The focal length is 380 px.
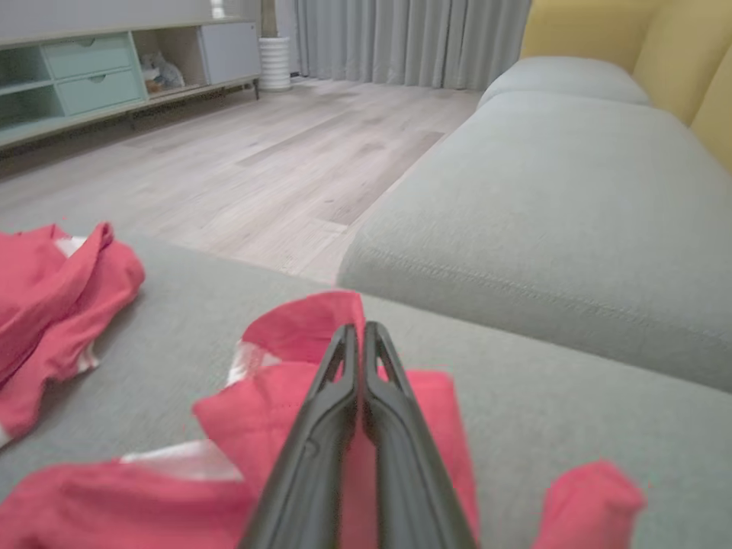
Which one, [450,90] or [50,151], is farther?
[450,90]

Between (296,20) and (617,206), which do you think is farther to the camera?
(296,20)

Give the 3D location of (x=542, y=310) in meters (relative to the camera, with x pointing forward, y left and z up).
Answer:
(0.391, -0.182, -0.038)

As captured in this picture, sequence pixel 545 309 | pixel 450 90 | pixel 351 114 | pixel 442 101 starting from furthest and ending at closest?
pixel 450 90 → pixel 442 101 → pixel 351 114 → pixel 545 309

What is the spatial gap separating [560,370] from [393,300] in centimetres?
22.1

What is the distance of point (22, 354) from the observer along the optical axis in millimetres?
215

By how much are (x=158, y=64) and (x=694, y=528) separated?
2.815m

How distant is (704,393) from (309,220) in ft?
3.633

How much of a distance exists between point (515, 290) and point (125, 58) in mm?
2240

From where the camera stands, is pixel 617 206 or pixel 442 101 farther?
pixel 442 101

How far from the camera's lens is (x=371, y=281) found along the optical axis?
0.460 meters

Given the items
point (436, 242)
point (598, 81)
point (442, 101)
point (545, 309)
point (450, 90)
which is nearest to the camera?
point (545, 309)

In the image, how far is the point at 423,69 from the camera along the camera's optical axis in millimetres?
3220

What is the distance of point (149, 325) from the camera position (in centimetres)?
27.1

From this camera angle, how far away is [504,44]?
2931mm

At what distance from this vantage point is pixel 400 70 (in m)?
3.292

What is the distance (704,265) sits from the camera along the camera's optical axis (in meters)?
0.396

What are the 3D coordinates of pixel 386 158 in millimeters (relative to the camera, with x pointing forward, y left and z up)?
(1741, -93, 517)

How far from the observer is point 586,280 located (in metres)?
0.390

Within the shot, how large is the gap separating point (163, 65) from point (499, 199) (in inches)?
97.63

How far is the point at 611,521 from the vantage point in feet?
0.356

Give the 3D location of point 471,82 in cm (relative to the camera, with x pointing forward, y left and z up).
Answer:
(313.5, -84.2, 152.8)

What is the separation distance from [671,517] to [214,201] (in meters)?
1.427
